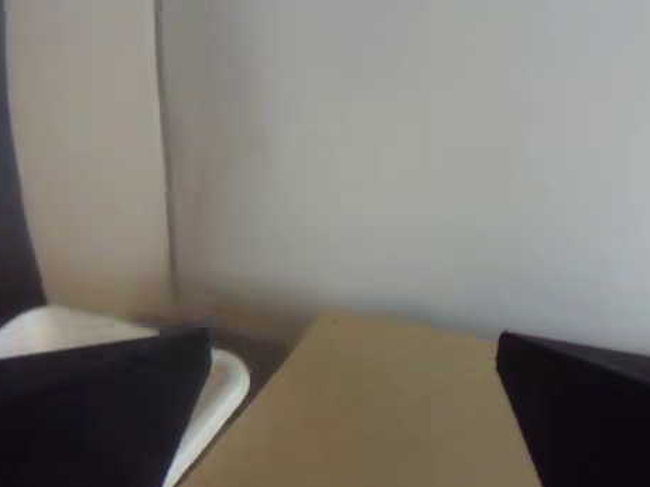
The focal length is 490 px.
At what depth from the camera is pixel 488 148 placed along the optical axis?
0.583 metres

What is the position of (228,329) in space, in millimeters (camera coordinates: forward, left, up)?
(905, 184, -164)

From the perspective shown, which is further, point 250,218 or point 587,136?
point 250,218

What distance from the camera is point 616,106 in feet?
1.620

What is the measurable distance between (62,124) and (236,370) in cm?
77.5

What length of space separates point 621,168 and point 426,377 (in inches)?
13.74

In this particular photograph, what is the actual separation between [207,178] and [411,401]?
0.518m

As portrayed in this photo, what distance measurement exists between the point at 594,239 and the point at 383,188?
29.5cm

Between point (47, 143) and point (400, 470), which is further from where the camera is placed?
point (47, 143)

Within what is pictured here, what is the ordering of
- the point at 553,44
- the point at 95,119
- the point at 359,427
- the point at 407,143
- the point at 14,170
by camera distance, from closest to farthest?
1. the point at 359,427
2. the point at 553,44
3. the point at 407,143
4. the point at 95,119
5. the point at 14,170

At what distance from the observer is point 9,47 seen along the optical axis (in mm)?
960

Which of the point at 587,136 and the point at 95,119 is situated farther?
the point at 95,119

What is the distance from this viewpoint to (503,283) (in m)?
0.635

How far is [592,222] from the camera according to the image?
1.822ft

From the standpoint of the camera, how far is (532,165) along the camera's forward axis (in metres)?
0.566

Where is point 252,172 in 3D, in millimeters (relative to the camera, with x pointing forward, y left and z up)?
(753, 114, 110)

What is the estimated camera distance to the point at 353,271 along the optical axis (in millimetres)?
734

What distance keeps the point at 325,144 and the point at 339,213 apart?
10.3 cm

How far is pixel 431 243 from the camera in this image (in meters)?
0.663

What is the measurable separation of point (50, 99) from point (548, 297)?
1.058m

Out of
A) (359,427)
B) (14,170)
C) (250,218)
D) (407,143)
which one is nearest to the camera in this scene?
(359,427)

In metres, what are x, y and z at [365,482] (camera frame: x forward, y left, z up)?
(0.369, -0.031, -0.198)

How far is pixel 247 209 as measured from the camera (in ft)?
2.568
